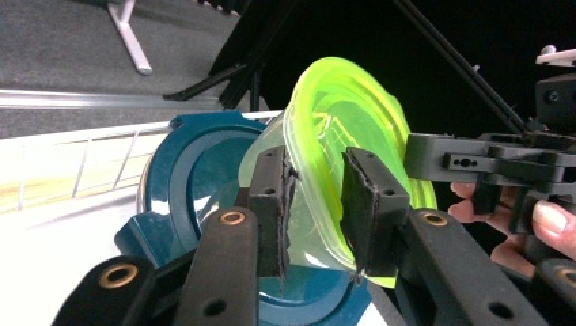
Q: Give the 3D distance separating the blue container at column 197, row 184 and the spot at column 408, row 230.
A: The distance is about 11.1 cm.
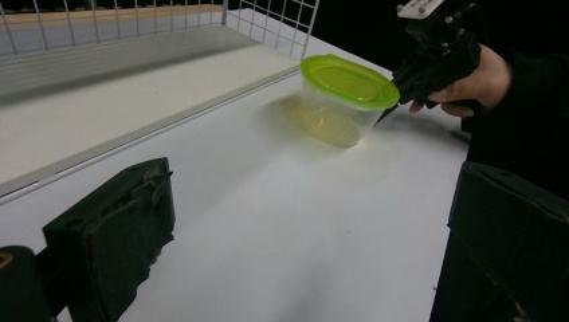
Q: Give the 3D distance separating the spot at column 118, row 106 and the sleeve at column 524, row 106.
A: The distance is about 41.9 cm.
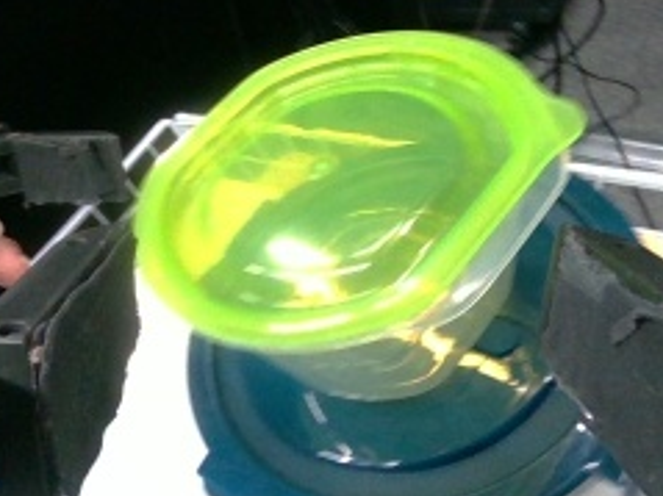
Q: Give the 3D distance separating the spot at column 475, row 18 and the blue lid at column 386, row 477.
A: The distance is about 172.7 cm.
